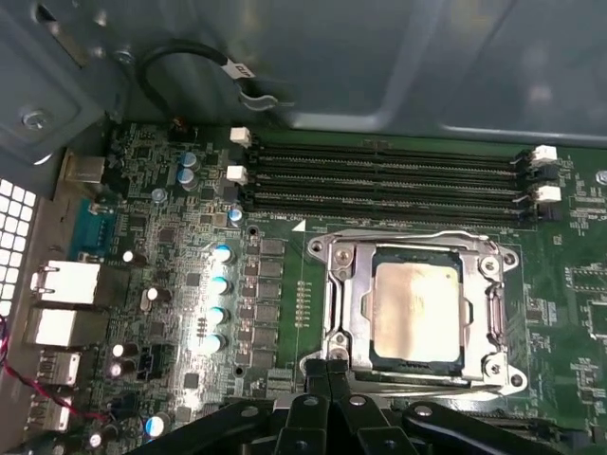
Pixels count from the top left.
dist the surface at (527, 230) to the cpu at (416, 311)	7.3 cm
distance between the surface at (603, 266) and the surface at (162, 369)	21.7 cm
depth of the cpu at (416, 311)	17.0 cm
